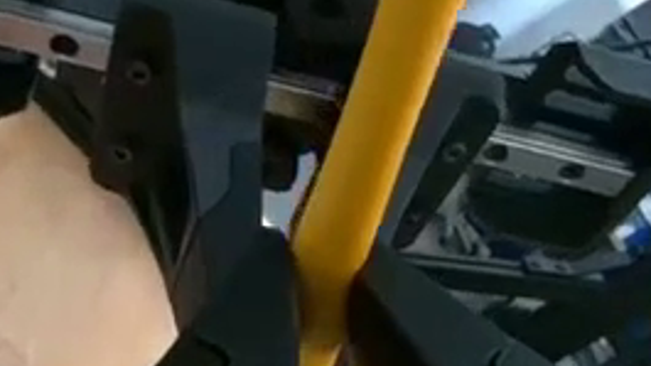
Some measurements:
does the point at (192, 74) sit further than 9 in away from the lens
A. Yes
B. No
B

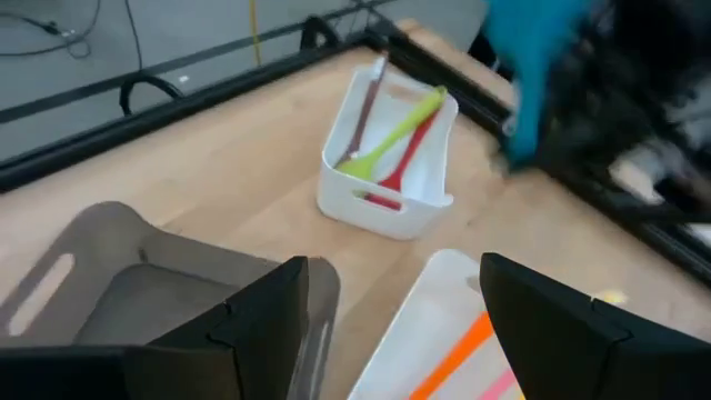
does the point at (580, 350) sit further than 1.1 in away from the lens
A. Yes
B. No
A

